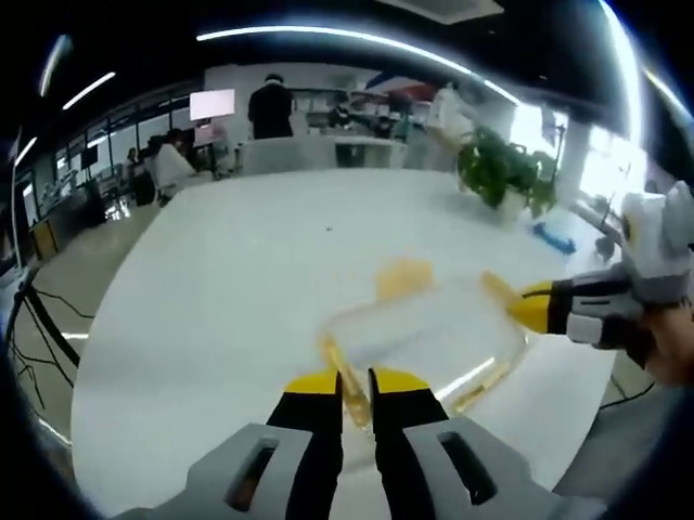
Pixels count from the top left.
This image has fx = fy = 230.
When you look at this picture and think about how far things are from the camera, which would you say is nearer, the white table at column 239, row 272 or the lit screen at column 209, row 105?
The white table
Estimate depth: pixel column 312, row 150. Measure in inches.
~37.7 in
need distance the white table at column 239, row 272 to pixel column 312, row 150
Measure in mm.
~794 mm
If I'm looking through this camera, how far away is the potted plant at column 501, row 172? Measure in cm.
~51.8 cm
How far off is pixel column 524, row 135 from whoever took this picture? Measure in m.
~3.168 m
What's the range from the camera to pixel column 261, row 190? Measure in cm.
~75.3 cm
